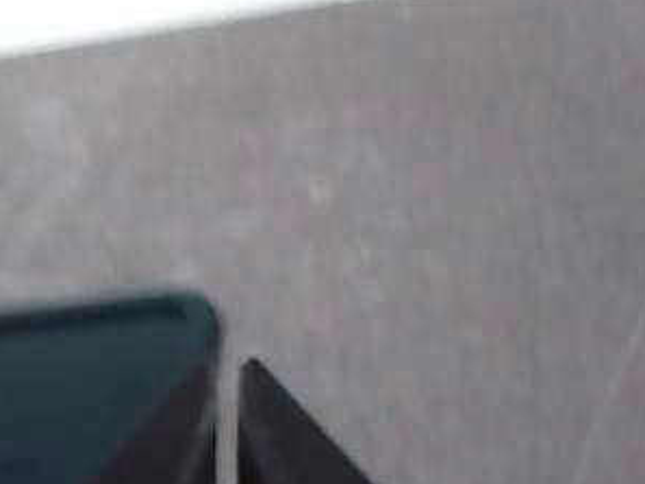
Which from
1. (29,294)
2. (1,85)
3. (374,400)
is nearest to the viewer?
(374,400)

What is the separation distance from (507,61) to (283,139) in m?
0.145

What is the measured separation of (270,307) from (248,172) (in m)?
0.122

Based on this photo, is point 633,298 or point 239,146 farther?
point 239,146

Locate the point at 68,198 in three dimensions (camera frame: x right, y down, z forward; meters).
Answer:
(-0.142, -0.024, 0.538)

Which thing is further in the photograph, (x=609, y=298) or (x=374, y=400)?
(x=609, y=298)

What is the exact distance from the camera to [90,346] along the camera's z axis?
41.9 cm

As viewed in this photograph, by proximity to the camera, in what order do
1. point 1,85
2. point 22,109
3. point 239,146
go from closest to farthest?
point 239,146
point 22,109
point 1,85

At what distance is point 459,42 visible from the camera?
62.7 cm

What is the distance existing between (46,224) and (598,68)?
320mm

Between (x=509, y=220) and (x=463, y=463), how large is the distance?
147 millimetres

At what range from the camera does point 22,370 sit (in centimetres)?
41.2

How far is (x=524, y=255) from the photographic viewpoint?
1.417 feet

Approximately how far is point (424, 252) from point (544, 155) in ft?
0.312

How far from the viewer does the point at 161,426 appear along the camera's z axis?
0.103m

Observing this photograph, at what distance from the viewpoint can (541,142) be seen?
1.663ft

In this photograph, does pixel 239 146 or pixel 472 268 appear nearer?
pixel 472 268

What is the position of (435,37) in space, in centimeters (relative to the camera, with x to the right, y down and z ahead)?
(7.3, -13.3, 63.9)

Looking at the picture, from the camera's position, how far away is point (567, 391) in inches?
14.23

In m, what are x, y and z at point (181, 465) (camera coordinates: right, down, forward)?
(-0.014, 0.021, 0.095)

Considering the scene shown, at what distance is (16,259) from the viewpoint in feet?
1.618

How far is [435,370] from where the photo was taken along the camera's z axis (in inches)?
14.96

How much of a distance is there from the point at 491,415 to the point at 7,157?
14.39 inches
